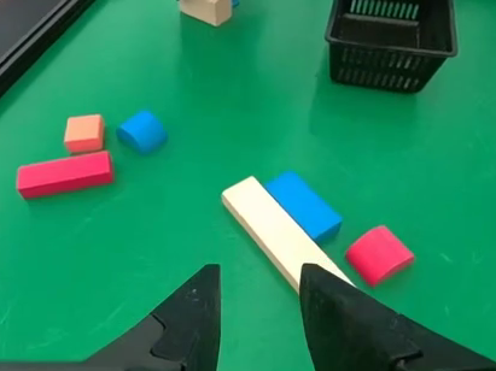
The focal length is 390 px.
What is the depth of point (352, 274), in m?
0.27
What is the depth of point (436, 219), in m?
0.29
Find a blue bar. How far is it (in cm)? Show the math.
Pixel: (303, 204)
Endpoints: (277, 178), (332, 234)
Apparent size = √((332 - 277)² + (234 - 178)²) = 78 px
Real size ≈ 6.1 cm
Distance from the camera = focal length · real size / apparent size = 390 · 6.1 / 78 = 30.5 cm
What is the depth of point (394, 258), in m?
0.26
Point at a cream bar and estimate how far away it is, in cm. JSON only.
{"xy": [274, 229], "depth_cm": 27.8}
